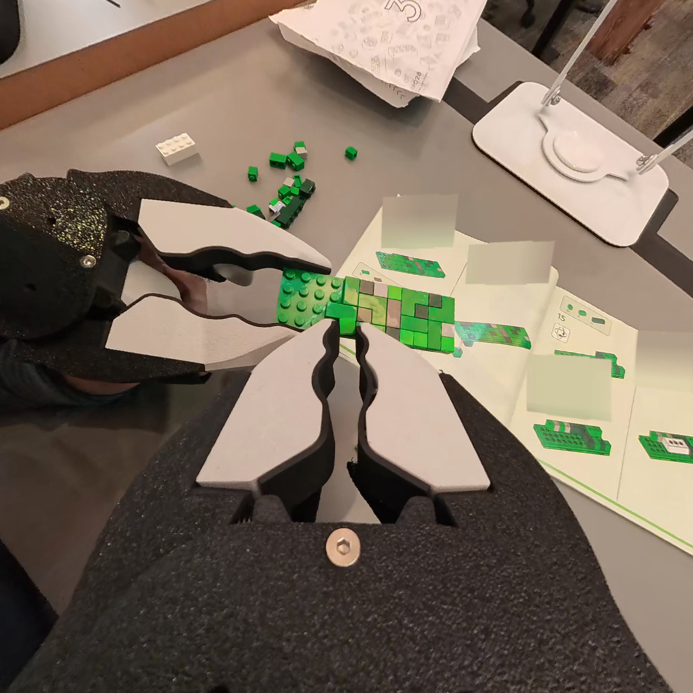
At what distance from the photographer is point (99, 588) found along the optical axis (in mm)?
48

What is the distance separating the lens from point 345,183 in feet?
0.994

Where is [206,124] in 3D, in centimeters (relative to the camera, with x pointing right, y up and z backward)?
(-14.5, 23.0, -30.2)

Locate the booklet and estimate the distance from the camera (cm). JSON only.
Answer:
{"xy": [487, 375], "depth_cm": 24.1}

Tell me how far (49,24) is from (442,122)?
15.90 inches

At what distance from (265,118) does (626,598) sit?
0.536m

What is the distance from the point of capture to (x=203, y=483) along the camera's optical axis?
63 mm

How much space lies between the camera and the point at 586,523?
23.1cm

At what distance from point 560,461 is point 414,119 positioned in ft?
1.285

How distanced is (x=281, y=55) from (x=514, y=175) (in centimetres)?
31.0

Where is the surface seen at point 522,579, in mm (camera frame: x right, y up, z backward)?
(28, -37, -46)

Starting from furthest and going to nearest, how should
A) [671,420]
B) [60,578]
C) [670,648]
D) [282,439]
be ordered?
1. [671,420]
2. [670,648]
3. [60,578]
4. [282,439]

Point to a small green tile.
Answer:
[347,325]

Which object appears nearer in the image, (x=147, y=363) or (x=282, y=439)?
(x=282, y=439)

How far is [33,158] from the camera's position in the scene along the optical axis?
0.866 ft

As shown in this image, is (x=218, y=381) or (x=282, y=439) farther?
(x=218, y=381)

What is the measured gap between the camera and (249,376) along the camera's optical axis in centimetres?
9.3

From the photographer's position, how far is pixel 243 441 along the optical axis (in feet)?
0.236

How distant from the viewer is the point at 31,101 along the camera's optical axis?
0.270 meters

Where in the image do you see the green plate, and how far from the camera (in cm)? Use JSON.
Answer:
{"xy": [307, 304], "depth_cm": 14.8}
